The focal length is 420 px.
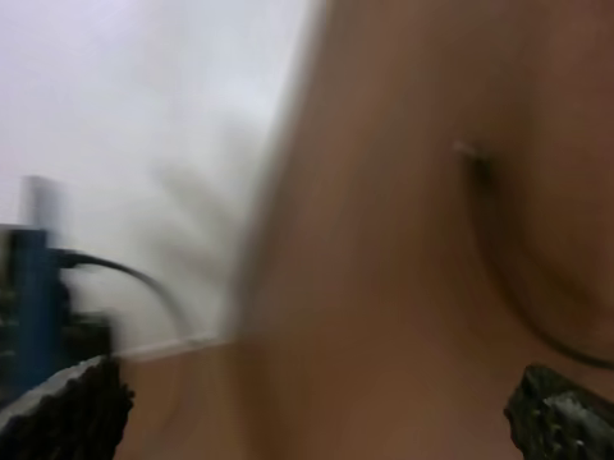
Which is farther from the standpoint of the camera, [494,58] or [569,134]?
[494,58]

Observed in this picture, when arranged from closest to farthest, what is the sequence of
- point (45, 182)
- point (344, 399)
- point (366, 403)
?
point (366, 403) < point (344, 399) < point (45, 182)

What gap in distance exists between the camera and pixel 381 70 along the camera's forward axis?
1.075 feet

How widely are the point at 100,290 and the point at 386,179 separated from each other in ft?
1.88

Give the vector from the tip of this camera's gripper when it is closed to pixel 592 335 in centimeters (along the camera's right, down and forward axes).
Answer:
(13.4, 1.6, 9.8)

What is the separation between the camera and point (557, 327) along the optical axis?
0.21 meters

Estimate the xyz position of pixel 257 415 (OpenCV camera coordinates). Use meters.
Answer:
(-0.092, 0.350, 0.783)

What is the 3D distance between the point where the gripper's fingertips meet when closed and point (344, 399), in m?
0.38

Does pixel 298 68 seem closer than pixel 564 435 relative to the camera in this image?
No

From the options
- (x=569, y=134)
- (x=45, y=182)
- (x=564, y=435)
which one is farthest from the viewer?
(x=45, y=182)

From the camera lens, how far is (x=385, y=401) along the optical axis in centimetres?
37.0

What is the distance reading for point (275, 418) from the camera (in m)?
0.68

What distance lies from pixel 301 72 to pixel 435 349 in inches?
12.88

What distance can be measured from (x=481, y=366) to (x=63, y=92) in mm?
431

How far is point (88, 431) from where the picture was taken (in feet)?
0.27

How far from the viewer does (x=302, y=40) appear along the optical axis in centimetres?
43.3

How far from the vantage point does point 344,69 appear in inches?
14.91

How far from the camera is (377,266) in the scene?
361 mm

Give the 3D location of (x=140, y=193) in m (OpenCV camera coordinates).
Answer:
(-0.216, -0.047, 0.546)

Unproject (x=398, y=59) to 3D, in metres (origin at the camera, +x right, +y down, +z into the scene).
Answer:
(0.069, -0.128, 0.308)

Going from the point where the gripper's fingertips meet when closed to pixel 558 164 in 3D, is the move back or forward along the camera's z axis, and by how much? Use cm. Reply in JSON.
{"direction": "forward", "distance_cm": 10.7}

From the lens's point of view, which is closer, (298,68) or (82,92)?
(82,92)

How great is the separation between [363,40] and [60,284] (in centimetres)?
28.9

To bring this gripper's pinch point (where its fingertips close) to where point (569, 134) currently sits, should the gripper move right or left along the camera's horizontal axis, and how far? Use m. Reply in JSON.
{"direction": "right", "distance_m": 0.124}

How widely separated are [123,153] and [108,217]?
0.397 ft

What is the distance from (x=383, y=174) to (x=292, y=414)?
0.42m

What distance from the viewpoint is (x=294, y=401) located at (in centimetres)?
58.9
